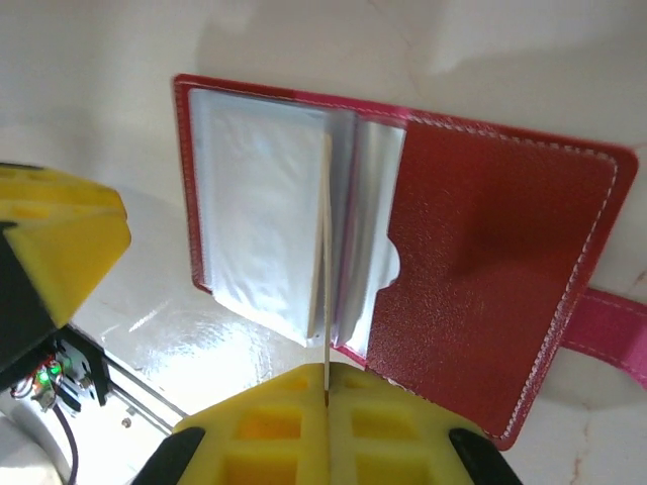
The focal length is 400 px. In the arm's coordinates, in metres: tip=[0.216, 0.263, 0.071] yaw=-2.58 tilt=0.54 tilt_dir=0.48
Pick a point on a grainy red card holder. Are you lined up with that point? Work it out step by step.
Grainy red card holder: at (503, 212)
Where the gripper would land: (407, 286)
Gap right in the picture: about 0.025 m
Gap up in the picture: about 0.032 m
Picture right, in the arm's axes = (cos(yaw), sin(yaw)) = (cos(-2.58), sin(-2.58)) = (-0.846, -0.533)
Picture up, in the arm's axes = (-sin(yaw), cos(yaw)) = (0.533, -0.846)
Move = gap right * picture right + gap up * picture up = 0.025 * (-0.846, -0.533) + 0.032 * (0.533, -0.846) = (-0.004, -0.040) m
Goal = tip + move = (0.216, 0.263) + (-0.004, -0.040) = (0.212, 0.223) m
Length of the move = sqrt((-0.004)^2 + (-0.040)^2) = 0.040 m
Lined up (within 0.02 m)? 0.040 >= 0.02, so no
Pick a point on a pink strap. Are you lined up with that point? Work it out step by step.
Pink strap: at (608, 325)
Where the gripper would land: (407, 286)
Gap right in the picture: about 0.057 m
Gap up in the picture: about 0.003 m
Picture right, in the arm's axes = (cos(yaw), sin(yaw)) = (cos(-2.58), sin(-2.58)) = (-0.846, -0.533)
Picture up, in the arm's axes = (-sin(yaw), cos(yaw)) = (0.533, -0.846)
Move = gap right * picture right + gap up * picture up = 0.057 * (-0.846, -0.533) + 0.003 * (0.533, -0.846) = (-0.047, -0.033) m
Goal = tip + move = (0.216, 0.263) + (-0.047, -0.033) = (0.169, 0.230) m
Length of the move = sqrt((-0.047)^2 + (-0.033)^2) = 0.057 m
Lined up (within 0.02 m)? 0.057 >= 0.02, so no
